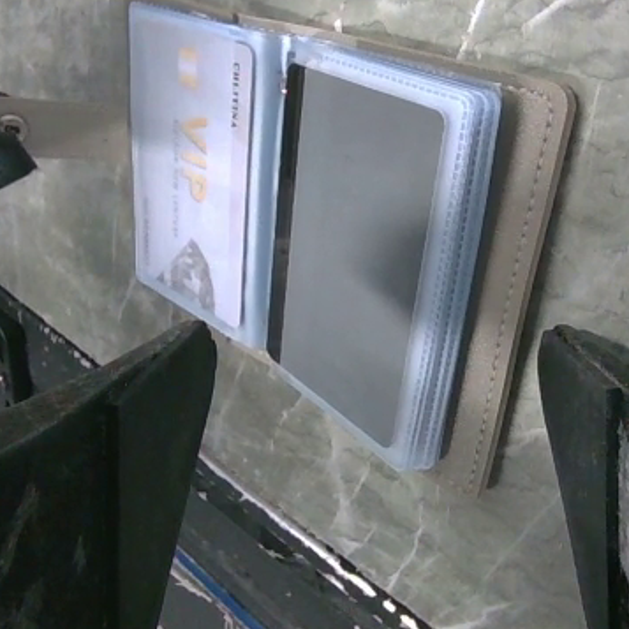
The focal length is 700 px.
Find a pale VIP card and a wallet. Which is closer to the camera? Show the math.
Pale VIP card: at (191, 74), depth ≈ 19.9 cm
Wallet: at (344, 192), depth ≈ 16.6 cm
Compare the depths: 16.6 < 19.9
Answer: wallet
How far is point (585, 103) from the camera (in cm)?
13.6
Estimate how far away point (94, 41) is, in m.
0.255
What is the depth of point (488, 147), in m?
0.141
